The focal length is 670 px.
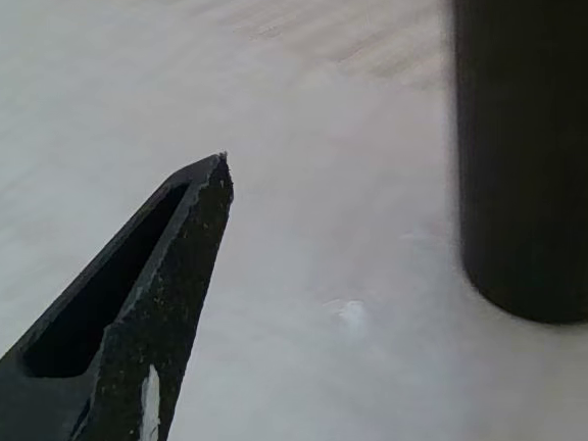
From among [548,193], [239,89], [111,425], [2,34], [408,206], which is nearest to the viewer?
[111,425]

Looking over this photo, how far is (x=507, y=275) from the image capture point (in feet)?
0.626

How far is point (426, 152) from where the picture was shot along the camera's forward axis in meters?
0.263

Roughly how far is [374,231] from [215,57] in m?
0.151

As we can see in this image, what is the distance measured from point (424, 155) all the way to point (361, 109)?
0.043 meters

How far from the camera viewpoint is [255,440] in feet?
0.607

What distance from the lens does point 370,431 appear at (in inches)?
7.14

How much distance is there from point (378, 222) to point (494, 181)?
0.235 feet

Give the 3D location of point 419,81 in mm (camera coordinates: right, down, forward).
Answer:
(58, -65, 303)

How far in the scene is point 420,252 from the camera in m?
0.225

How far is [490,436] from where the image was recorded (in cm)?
17.4

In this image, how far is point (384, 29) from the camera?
1.127 feet

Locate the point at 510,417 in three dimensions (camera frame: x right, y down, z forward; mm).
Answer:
(60, 54, 177)

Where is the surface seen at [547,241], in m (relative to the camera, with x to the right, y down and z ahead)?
(0.069, 0.006, 0.173)

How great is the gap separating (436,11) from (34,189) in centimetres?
21.5

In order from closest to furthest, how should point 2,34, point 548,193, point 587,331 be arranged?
1. point 548,193
2. point 587,331
3. point 2,34

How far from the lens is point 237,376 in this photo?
0.201 m

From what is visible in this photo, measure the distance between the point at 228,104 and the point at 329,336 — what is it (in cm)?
14.0

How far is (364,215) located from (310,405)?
78mm

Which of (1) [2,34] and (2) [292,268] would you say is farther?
(1) [2,34]

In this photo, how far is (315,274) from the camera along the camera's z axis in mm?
225

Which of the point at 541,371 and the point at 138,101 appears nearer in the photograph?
the point at 541,371

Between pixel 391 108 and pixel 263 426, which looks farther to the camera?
pixel 391 108
